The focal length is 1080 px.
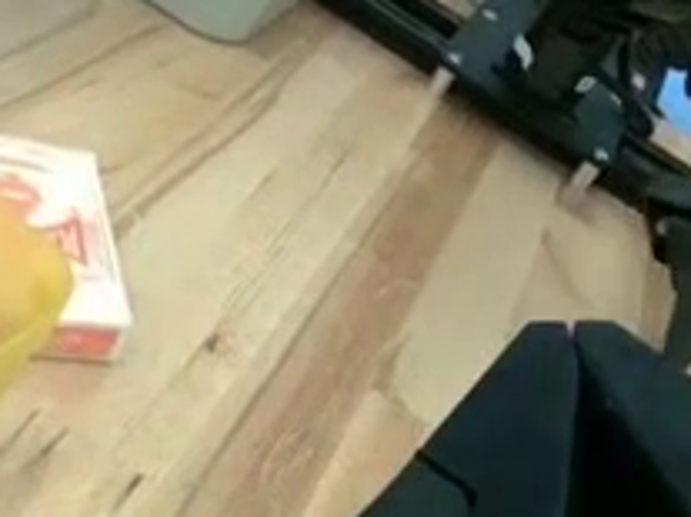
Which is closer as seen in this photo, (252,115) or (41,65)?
(41,65)

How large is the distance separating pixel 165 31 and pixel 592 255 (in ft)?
0.849

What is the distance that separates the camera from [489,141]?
25.34 inches

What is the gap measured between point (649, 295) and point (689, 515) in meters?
0.550

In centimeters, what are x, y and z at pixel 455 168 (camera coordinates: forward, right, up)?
(59.6, 6.2, 5.0)

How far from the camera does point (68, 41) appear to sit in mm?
510

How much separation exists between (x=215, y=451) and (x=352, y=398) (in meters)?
0.069

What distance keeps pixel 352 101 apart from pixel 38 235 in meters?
0.325

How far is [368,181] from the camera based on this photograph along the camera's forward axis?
54.4cm

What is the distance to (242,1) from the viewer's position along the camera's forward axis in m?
0.566

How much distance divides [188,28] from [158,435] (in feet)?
0.910

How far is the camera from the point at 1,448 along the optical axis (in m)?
0.333

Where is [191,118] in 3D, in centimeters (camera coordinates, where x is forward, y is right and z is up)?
(51.1, -6.9, 6.6)

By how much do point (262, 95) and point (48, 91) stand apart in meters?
0.118

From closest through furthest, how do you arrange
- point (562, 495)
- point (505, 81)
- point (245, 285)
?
1. point (562, 495)
2. point (245, 285)
3. point (505, 81)

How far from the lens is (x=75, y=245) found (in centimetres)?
38.5

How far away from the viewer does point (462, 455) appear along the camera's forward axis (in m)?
0.076

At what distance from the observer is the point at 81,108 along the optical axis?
0.478 metres

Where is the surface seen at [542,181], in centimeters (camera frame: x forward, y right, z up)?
(63.7, 11.8, 4.6)

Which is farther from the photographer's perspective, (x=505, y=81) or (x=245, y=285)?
(x=505, y=81)

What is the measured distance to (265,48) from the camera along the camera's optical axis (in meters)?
0.597

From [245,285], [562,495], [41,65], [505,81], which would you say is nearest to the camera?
[562,495]
